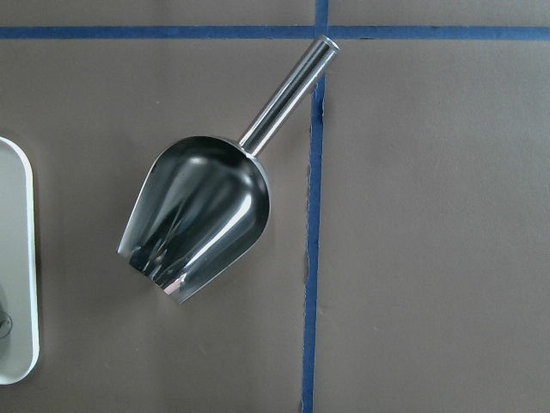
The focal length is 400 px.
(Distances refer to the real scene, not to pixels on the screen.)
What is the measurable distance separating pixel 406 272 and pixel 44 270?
31.9 centimetres

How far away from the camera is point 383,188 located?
12.86 inches

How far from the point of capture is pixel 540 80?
1.011 feet

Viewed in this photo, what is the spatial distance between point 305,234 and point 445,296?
0.13 meters

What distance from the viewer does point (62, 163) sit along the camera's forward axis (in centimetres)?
34.3

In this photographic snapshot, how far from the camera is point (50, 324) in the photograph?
1.188ft

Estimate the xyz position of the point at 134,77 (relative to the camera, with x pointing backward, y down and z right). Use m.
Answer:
(-0.329, -0.106, -0.117)

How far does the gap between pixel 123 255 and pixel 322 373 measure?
0.658 ft

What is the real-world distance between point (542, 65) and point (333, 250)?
21.9 centimetres

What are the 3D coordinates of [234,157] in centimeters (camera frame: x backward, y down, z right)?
(-29.2, -3.5, -3.0)

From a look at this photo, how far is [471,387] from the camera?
34.2cm

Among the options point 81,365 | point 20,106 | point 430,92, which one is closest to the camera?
point 430,92

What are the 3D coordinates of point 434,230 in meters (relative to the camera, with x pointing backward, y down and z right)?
(-0.328, 0.021, 0.132)

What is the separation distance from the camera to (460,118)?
316 millimetres

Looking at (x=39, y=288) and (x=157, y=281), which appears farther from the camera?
(x=39, y=288)

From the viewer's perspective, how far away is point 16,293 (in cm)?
35.6

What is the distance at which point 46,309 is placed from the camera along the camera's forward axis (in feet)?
1.18

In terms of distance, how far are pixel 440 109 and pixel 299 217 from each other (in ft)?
0.47

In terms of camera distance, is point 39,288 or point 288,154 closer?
point 288,154

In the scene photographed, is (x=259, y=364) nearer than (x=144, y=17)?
No

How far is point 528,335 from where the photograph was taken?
1.094ft

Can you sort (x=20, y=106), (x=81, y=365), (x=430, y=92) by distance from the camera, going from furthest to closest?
(x=81, y=365), (x=20, y=106), (x=430, y=92)

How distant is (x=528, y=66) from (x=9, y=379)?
1.717 ft
